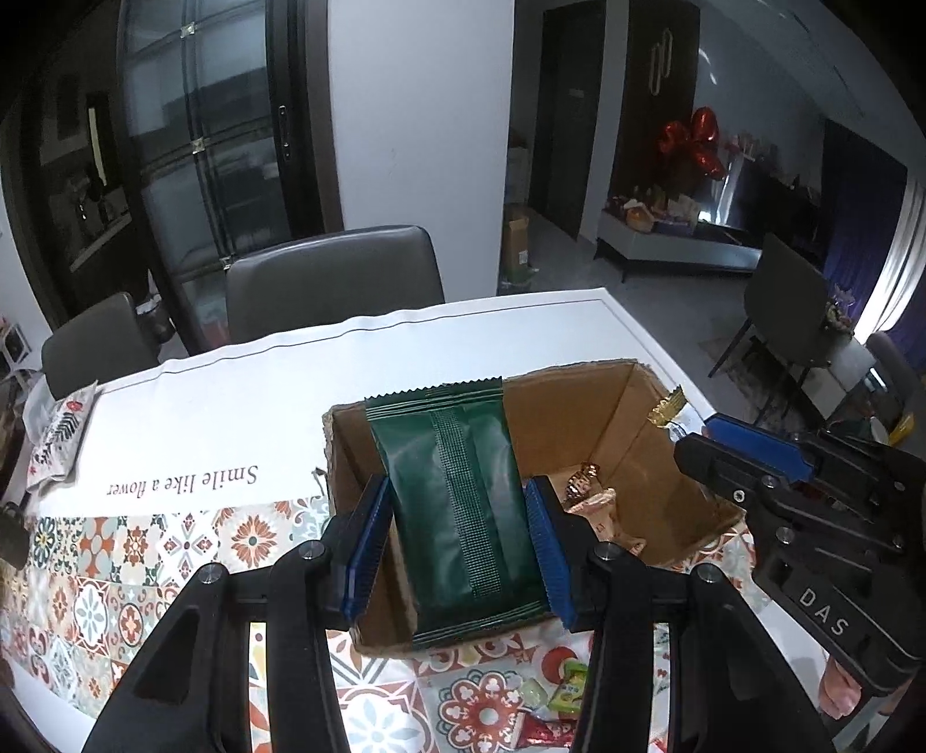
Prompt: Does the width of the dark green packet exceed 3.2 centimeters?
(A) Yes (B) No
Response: A

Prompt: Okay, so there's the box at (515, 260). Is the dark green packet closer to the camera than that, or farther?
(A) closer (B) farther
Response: A

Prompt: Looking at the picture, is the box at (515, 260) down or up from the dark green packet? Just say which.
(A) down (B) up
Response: B

